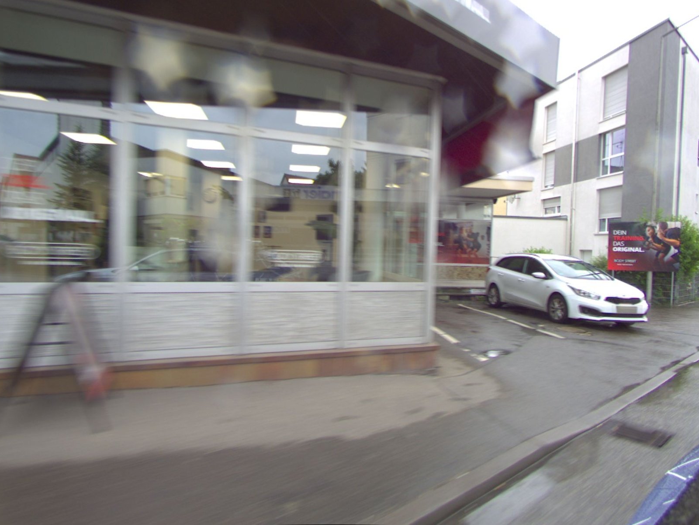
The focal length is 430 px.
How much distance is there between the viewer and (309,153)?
14.4ft

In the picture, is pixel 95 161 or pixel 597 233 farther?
pixel 597 233

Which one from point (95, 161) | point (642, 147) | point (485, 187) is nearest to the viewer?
point (95, 161)

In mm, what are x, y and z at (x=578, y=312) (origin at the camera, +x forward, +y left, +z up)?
(9045, -4655, -977)

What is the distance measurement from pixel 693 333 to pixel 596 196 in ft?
56.1

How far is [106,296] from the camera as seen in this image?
12.5 feet

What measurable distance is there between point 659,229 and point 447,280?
6.60 meters

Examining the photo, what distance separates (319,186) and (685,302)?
12215 mm

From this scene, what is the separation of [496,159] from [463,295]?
26.1 feet

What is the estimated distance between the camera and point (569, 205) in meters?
25.9

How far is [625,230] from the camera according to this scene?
46.3 feet

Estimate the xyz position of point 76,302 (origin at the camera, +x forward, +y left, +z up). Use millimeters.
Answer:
(3579, 2309, -323)

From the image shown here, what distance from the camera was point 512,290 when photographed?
11.3m

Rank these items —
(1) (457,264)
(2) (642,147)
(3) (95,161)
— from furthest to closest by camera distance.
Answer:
(2) (642,147)
(1) (457,264)
(3) (95,161)

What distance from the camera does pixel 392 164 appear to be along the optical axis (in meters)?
6.90

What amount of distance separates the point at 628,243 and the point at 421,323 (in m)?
9.53

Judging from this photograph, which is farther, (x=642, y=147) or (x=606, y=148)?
(x=606, y=148)

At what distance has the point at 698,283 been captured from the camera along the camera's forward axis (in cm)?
1567

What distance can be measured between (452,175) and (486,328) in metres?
2.83

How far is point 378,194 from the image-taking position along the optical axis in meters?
6.78

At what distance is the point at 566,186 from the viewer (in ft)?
86.1

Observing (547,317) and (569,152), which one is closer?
(547,317)

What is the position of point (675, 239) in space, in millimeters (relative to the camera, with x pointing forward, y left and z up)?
(13838, -10094, 688)
